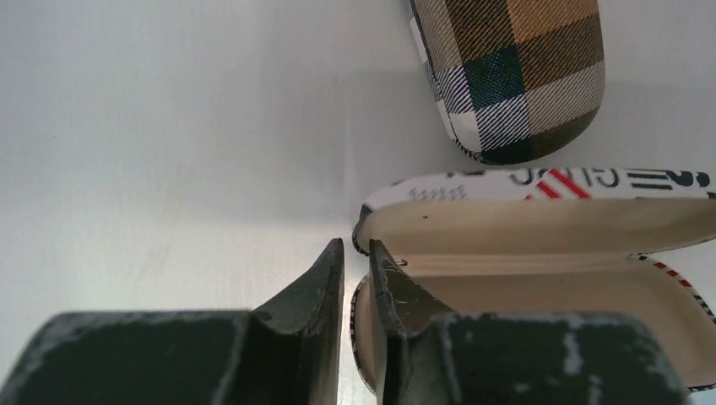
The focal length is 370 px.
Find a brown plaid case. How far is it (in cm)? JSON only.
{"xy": [511, 51], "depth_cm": 12.0}
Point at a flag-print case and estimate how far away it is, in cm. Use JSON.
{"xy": [525, 240], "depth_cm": 15.9}
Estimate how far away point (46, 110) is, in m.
0.151
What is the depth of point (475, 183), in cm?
12.7
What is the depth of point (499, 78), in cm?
12.2
